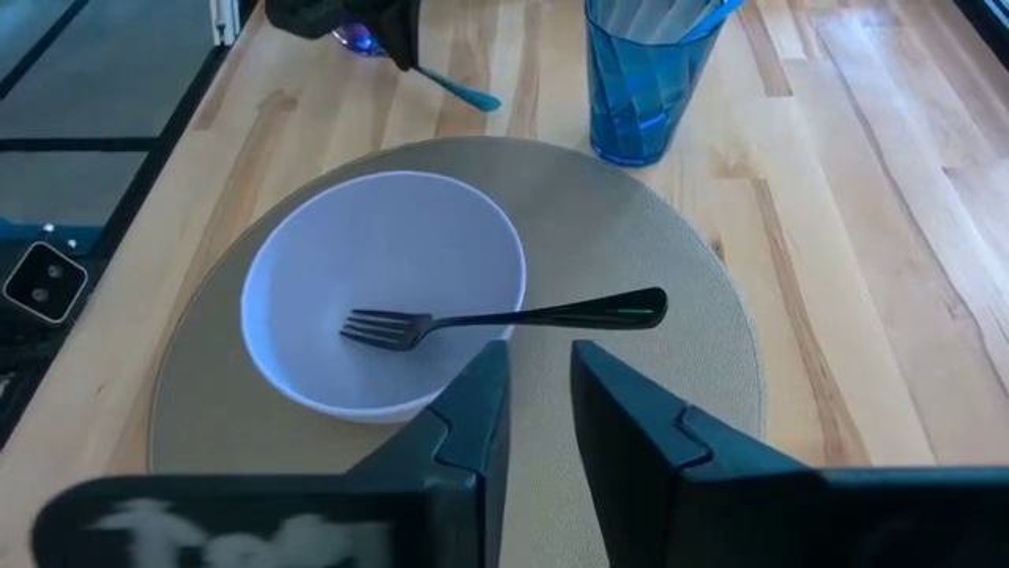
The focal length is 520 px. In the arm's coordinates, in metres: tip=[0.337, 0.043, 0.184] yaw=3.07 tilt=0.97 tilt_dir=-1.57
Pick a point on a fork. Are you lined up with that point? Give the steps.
Fork: at (632, 310)
Where the gripper would land if it went straight down: (562, 524)
Gap right in the picture ~ 0.033 m
Gap up in the picture ~ 0.060 m
Picture right, in the arm's axes = (cos(yaw), sin(yaw)) = (cos(3.07), sin(3.07)) = (-0.997, 0.072)
Picture up, in the arm's axes = (-sin(yaw), cos(yaw)) = (-0.072, -0.997)
Move = gap right * picture right + gap up * picture up = 0.033 * (-0.997, 0.072) + 0.060 * (-0.072, -0.997) = (-0.037, -0.057) m
New position = tip + move = (0.337, 0.043) + (-0.037, -0.057) = (0.300, -0.014) m
Length of the move = sqrt((-0.037)**2 + (-0.057)**2) = 0.068 m
Lined up (within 0.02 m)? 0.068 >= 0.02, so no
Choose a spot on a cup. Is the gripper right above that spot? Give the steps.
Cup: at (647, 68)
Where the gripper would land if it went straight down: (562, 524)
Gap right in the picture ~ 0.070 m
Gap up in the picture ~ 0.244 m
Picture right, in the arm's axes = (cos(yaw), sin(yaw)) = (cos(3.07), sin(3.07)) = (-0.997, 0.072)
Picture up, in the arm's axes = (-sin(yaw), cos(yaw)) = (-0.072, -0.997)
Move = gap right * picture right + gap up * picture up = 0.070 * (-0.997, 0.072) + 0.244 * (-0.072, -0.997) = (-0.087, -0.238) m
New position = tip + move = (0.337, 0.043) + (-0.087, -0.238) = (0.250, -0.195) m
Length of the move = sqrt((-0.087)**2 + (-0.238)**2) = 0.253 m
Lined up (within 0.02 m)? 0.253 >= 0.02, so no
